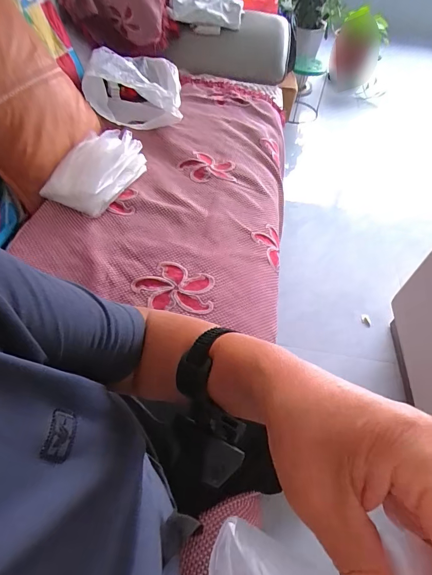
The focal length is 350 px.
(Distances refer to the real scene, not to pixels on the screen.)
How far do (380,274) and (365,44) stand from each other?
142.7cm

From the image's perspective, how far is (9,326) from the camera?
8.30 inches

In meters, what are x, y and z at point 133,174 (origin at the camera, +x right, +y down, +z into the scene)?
(-0.200, -0.273, 0.840)

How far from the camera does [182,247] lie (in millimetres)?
739

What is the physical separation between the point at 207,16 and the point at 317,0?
0.58 metres

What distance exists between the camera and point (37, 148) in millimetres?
725

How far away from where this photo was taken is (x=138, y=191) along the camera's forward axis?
0.82 meters

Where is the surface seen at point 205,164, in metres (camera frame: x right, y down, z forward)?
(-0.026, -0.323, 0.905)

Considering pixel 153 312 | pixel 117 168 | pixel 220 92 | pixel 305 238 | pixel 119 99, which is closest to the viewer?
pixel 153 312

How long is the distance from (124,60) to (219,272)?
0.75m

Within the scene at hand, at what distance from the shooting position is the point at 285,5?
166.1 cm

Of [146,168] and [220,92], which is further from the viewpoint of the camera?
[220,92]

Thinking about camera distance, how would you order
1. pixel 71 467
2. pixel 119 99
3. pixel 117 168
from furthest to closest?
pixel 119 99, pixel 117 168, pixel 71 467

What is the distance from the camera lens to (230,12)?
3.897 ft

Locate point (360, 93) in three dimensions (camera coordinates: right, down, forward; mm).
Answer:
(796, -1070, 1908)

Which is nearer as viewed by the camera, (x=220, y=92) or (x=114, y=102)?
(x=114, y=102)

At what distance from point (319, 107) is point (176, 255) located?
1768 millimetres

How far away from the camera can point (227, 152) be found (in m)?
0.97

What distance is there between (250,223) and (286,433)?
70.0 centimetres

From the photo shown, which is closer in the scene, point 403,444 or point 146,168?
point 403,444

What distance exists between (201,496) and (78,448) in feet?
0.88

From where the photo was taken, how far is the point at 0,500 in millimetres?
192

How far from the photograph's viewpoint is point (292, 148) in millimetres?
2203
